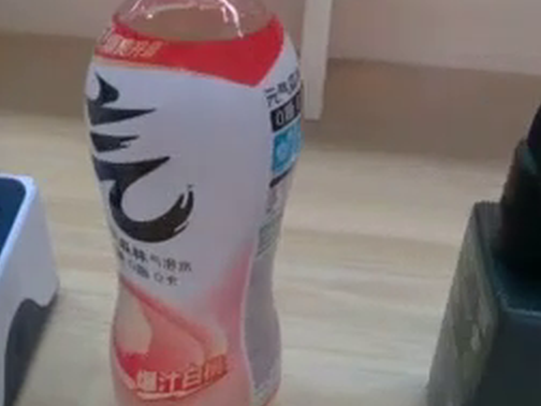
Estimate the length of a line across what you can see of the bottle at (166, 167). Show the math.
Actual size ≈ 5.8 cm
Edge pixels: (95, 167), (293, 167)
Size in the image = 293 − 95 = 198 px
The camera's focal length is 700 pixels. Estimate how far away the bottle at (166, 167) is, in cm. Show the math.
Depth = focal length × actual size / size in the image = 700 × 5.8 / 198 = 20.5 cm
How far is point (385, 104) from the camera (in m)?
0.51
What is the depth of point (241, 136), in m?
0.19
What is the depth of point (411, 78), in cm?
53.9
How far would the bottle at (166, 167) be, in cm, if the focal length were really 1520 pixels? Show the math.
Depth = focal length × actual size / size in the image = 1520 × 5.8 / 198 = 44.5 cm
